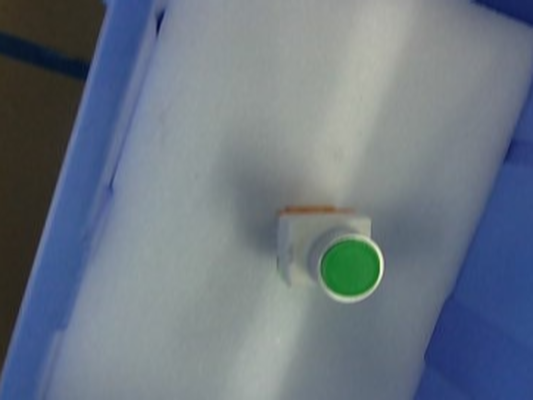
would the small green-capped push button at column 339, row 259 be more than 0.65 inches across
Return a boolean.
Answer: true
